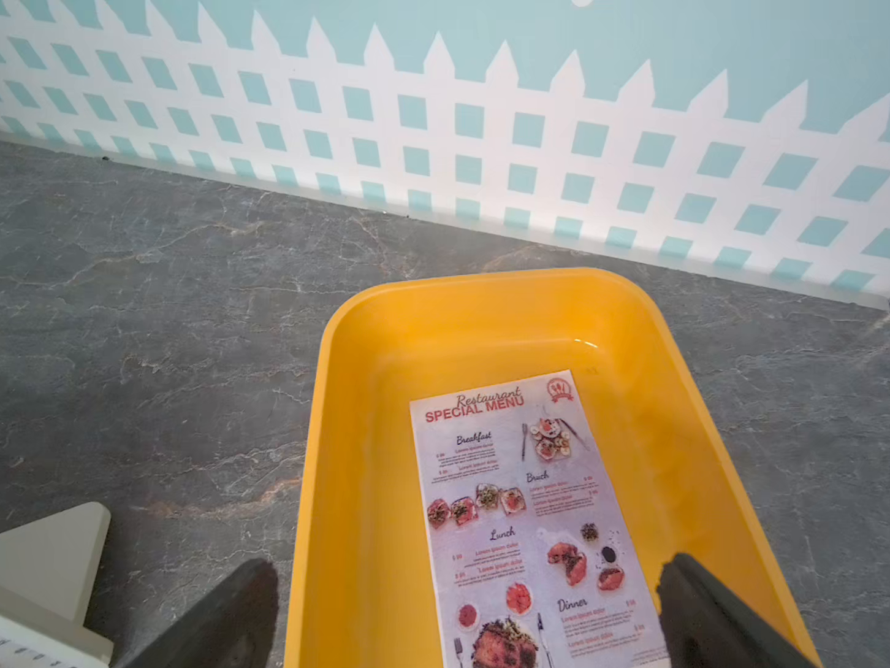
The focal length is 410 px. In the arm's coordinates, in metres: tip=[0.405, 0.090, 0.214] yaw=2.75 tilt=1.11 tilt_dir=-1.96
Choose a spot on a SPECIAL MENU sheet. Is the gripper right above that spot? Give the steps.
SPECIAL MENU sheet: pixel (524, 541)
Going straight down, the gripper lands at: (463, 653)
Gap right in the image ≈ 0.041 m
Gap up in the image ≈ 0.060 m
Image right, in the arm's axes = (cos(yaw), sin(yaw)) = (cos(2.75), sin(2.75)) = (-0.924, 0.382)
Image up, in the arm's axes = (-sin(yaw), cos(yaw)) = (-0.382, -0.924)
Move = gap right × image right + gap up × image up = 0.041 × (-0.924, 0.382) + 0.060 × (-0.382, -0.924) = (-0.061, -0.040) m
New position = tip + move = (0.405, 0.090) + (-0.061, -0.040) = (0.344, 0.050) m
Distance to move = √((-0.061)² + (-0.040)²) = 0.073 m
Lined up (within 0.02 m)? 0.073 ≥ 0.02, so no
